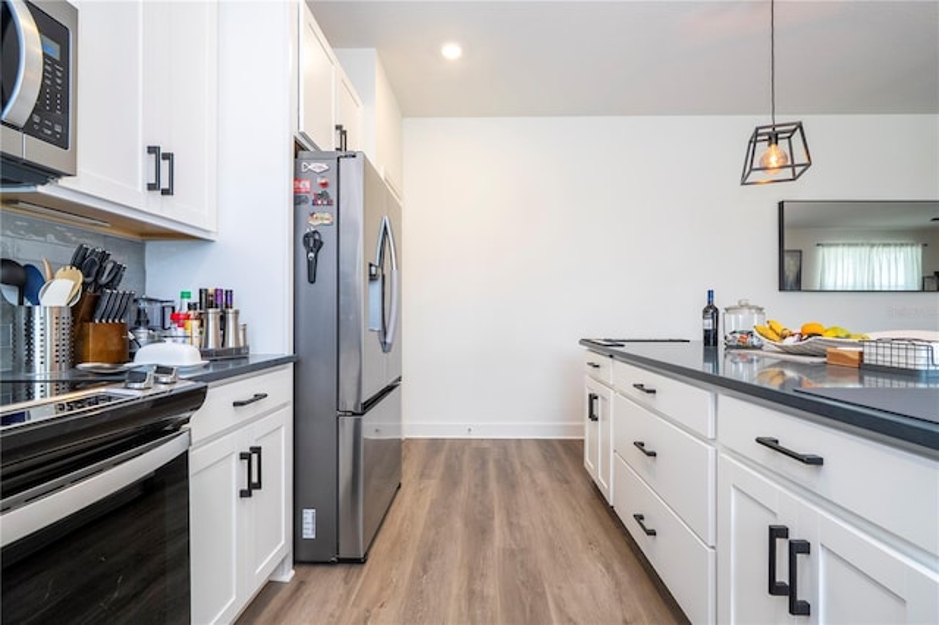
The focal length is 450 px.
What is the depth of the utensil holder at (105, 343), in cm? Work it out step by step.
Edges: (76, 343), (128, 343)
Real size ≈ 15.2 cm
Size in pixels = 128 - 76 = 52 px
Distance from the camera = focal length × real size / size in pixels = 450 × 15.2 / 52 = 131.5 cm
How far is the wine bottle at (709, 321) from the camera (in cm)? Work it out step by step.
Edges: (711, 289), (709, 347)
Real size ≈ 27.9 cm
Size in pixels = √((711 - 709)² + (347 - 289)²) = 58 px
Distance from the camera = focal length × real size / size in pixels = 450 × 27.9 / 58 = 216.5 cm
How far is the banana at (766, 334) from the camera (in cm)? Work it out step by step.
Edges: (755, 326), (780, 341)
Real size ≈ 12.7 cm
Size in pixels = √((780 - 755)² + (341 - 326)²) = 29 px
Distance from the camera = focal length × real size / size in pixels = 450 × 12.7 / 29 = 197.1 cm
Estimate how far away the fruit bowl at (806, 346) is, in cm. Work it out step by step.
Edges: (763, 346), (861, 346)
Real size ≈ 34.5 cm
Size in pixels = 861 - 763 = 98 px
Distance from the camera = focal length × real size / size in pixels = 450 × 34.5 / 98 = 158.4 cm
